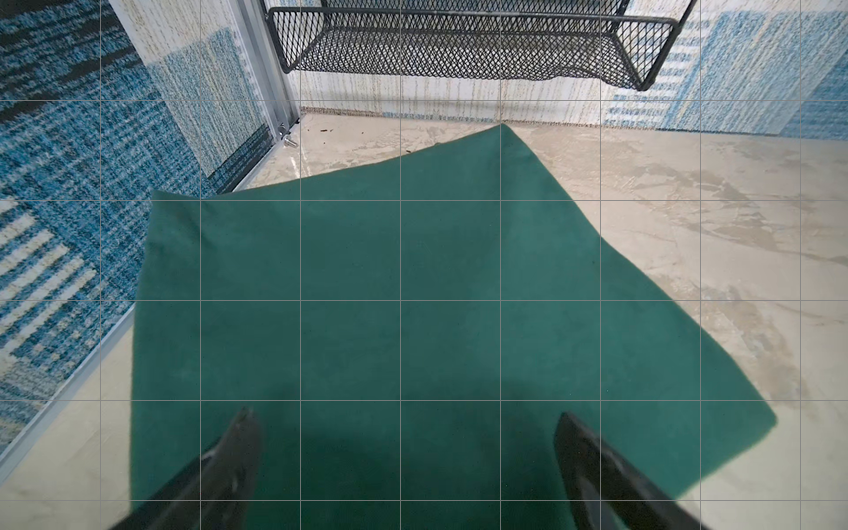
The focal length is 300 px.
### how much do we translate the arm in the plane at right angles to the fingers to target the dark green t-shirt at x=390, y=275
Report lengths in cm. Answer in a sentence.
Centering the claw on the dark green t-shirt at x=390, y=275 means moving it 1 centimeter to the left and 1 centimeter up.

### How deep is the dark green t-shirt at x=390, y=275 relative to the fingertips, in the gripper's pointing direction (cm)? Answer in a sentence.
The dark green t-shirt at x=390, y=275 lies ahead of the gripper tips, along the gripper axis, by 8 centimeters.

